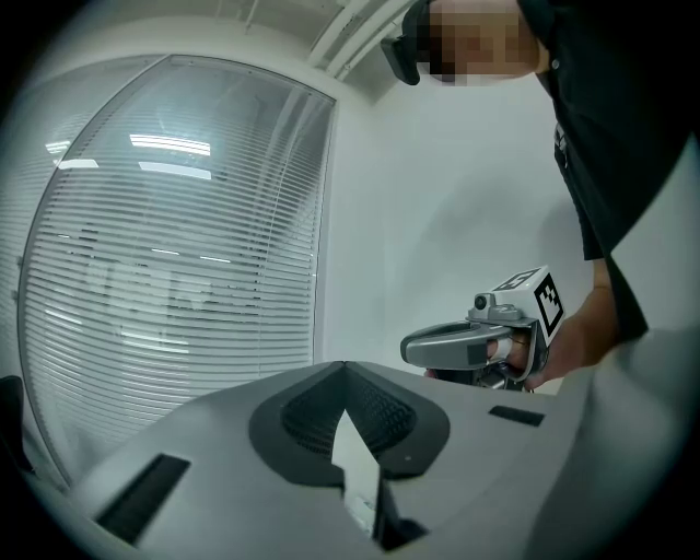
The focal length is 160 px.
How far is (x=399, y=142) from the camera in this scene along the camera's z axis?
0.69 meters

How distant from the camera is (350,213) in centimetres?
65.5

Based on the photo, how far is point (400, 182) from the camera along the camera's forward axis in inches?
26.15

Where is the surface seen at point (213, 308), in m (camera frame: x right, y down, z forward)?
(-0.360, 0.077, 0.362)

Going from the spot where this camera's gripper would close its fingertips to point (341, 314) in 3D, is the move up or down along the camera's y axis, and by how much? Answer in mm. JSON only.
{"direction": "down", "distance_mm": 68}

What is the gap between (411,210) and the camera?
607 millimetres

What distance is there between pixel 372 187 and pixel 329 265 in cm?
48.5

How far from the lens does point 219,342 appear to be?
357 mm

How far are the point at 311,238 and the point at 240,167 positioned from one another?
354mm

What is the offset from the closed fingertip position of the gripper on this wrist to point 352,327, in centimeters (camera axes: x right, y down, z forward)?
(0.3, 12.0, 47.7)

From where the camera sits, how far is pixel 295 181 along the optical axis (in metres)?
0.55

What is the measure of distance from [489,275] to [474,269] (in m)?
0.05

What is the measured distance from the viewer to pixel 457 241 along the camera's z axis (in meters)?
0.46

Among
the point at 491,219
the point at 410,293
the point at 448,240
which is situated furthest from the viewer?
the point at 410,293

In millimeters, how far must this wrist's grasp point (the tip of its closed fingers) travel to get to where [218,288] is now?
450

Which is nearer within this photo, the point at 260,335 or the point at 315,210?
the point at 260,335

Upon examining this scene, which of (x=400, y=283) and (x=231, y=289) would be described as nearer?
(x=231, y=289)

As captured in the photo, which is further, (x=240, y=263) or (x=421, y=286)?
(x=421, y=286)

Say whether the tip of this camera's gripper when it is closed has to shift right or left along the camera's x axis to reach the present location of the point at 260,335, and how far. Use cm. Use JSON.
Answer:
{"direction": "left", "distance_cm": 26.1}

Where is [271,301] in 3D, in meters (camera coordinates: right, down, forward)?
(-0.230, 0.063, 0.458)

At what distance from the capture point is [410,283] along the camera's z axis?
22.84 inches

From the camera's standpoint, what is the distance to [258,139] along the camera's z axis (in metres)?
0.47

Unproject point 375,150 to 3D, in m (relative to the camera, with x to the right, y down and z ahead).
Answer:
(0.154, -0.772, 0.827)

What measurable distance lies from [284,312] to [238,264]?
0.638 feet

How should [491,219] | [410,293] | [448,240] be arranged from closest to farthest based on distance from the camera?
[491,219], [448,240], [410,293]

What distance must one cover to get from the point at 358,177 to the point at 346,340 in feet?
2.37

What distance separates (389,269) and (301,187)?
0.47m
